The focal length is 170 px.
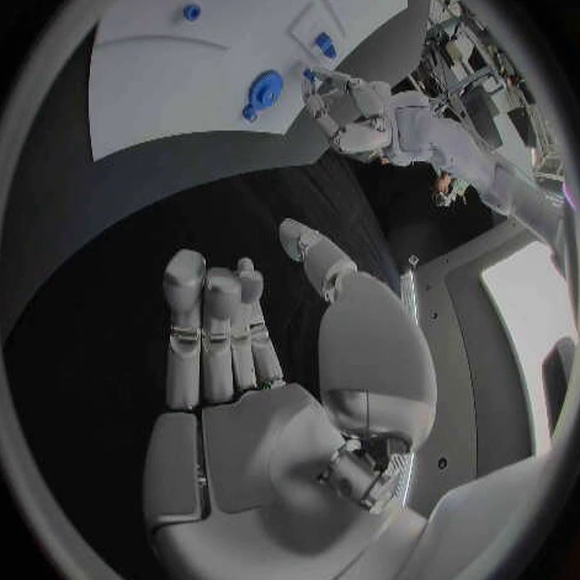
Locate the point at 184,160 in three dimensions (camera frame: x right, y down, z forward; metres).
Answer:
(-0.178, -0.176, 0.210)

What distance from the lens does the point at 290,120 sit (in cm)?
31.0

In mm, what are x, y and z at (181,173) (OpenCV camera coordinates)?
(-193, -169, 227)

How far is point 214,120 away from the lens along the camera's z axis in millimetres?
187

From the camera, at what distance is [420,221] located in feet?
8.890

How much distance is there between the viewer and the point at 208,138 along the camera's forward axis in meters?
0.213

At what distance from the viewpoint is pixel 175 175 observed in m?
0.220

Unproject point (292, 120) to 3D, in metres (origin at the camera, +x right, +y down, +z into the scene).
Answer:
(0.008, -0.326, 0.314)

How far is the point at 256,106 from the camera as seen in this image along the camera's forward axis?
0.203 metres

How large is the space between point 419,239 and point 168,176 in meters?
4.121

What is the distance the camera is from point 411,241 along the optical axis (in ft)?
9.849

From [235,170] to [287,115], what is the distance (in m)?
0.164

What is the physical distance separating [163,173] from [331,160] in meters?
2.170

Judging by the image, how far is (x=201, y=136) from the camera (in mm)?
197

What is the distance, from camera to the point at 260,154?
0.372m
